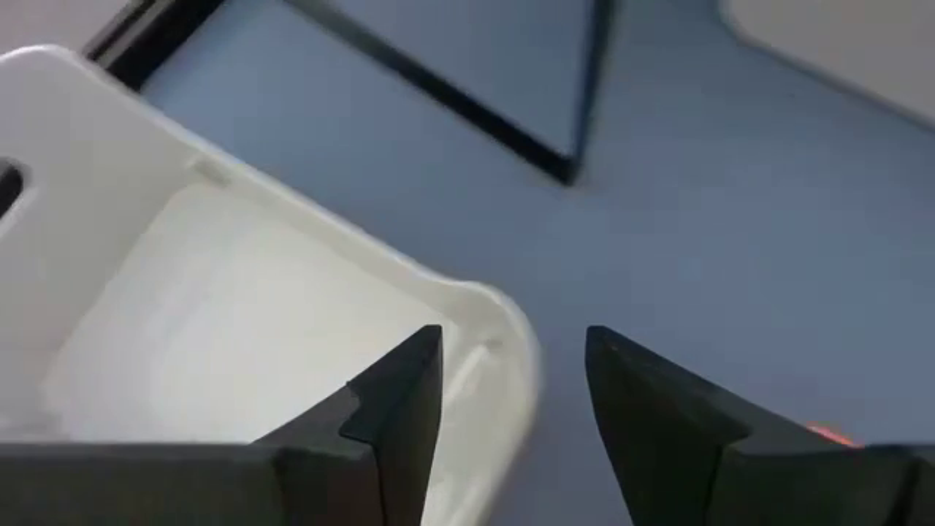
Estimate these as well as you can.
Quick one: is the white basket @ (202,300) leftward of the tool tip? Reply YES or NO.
YES.
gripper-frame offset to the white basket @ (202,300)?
Left by 12.7 centimeters; down by 2.7 centimeters; forward by 9.0 centimeters.
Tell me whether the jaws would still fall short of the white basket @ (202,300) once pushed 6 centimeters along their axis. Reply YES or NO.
YES.
